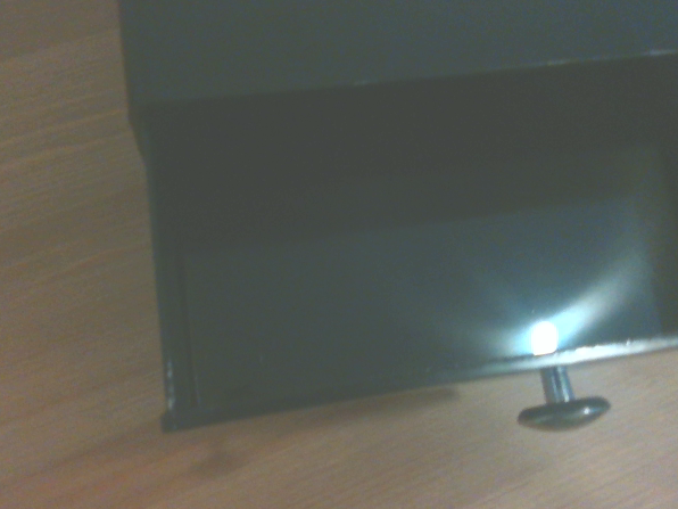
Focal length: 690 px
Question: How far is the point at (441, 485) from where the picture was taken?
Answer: 27.6 centimetres.

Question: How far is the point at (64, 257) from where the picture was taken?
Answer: 27.5 centimetres.

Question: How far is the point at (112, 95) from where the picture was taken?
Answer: 29.2 centimetres.

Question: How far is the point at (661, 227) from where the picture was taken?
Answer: 29.4 centimetres.

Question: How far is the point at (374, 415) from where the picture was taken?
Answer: 27.8 centimetres.

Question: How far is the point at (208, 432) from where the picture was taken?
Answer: 26.9 centimetres.

